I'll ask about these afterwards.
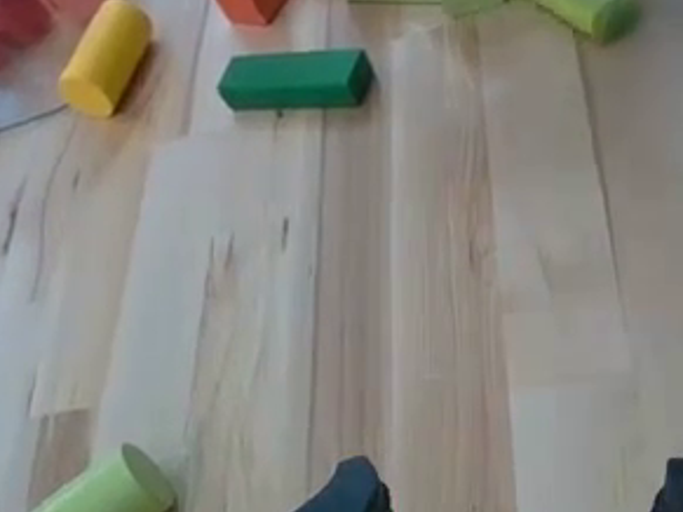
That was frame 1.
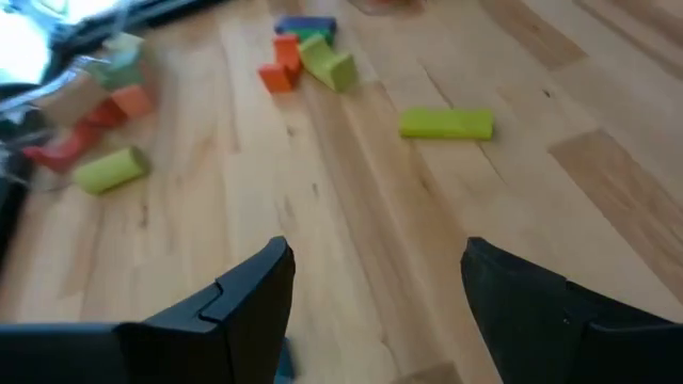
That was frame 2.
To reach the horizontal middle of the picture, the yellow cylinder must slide right.
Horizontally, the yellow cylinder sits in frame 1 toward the left.
